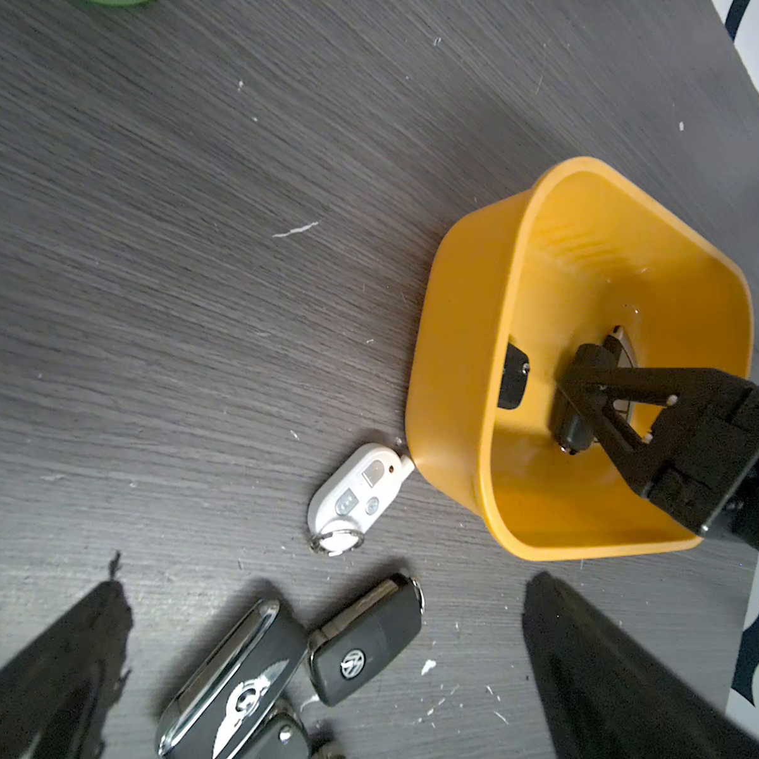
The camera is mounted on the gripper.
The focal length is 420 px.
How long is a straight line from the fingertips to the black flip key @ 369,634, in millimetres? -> 131mm
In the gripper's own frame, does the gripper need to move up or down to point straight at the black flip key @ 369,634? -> Down
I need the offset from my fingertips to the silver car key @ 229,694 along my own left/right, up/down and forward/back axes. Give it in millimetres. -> Left by 37mm / down by 99mm / forward by 34mm
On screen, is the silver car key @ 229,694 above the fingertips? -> No
